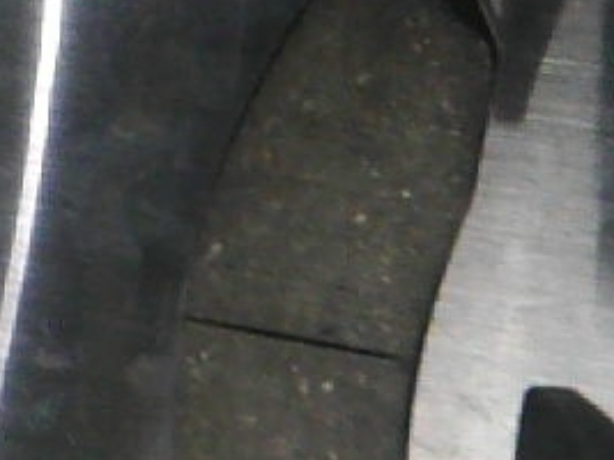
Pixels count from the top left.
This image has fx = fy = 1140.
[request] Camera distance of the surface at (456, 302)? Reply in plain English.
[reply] The surface at (456, 302) has a depth from the camera of 17.4 cm.
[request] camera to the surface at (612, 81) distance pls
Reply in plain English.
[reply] The camera sees the surface at (612, 81) at a depth of 16.6 cm.
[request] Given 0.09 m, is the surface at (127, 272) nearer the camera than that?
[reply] No
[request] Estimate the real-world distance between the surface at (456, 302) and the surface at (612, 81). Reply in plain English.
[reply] The segment joining the surface at (456, 302) and the surface at (612, 81) has a length of 4.0 cm.
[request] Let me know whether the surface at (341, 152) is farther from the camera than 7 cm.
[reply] Yes
